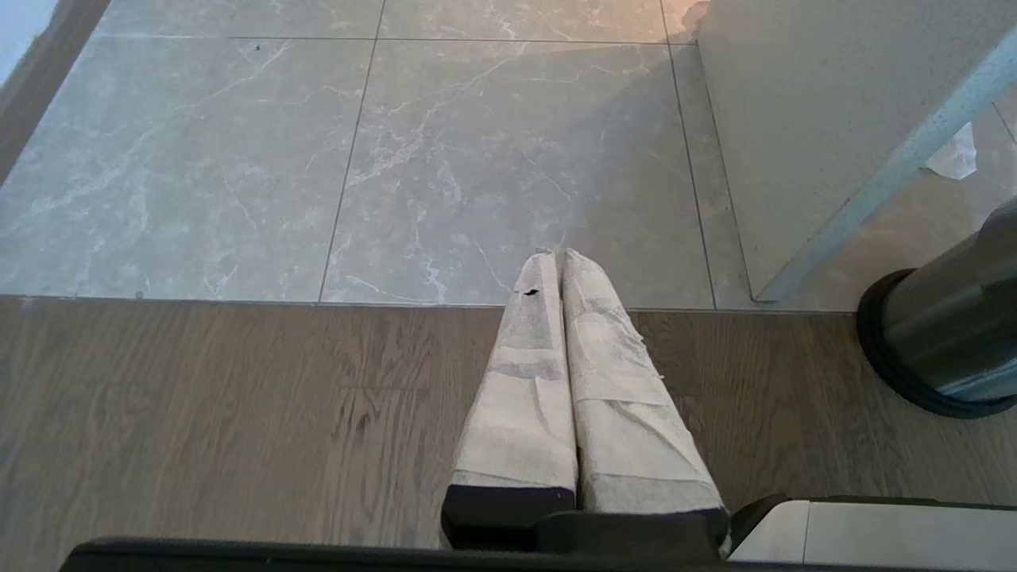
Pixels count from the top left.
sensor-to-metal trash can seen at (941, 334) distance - 65.1cm.
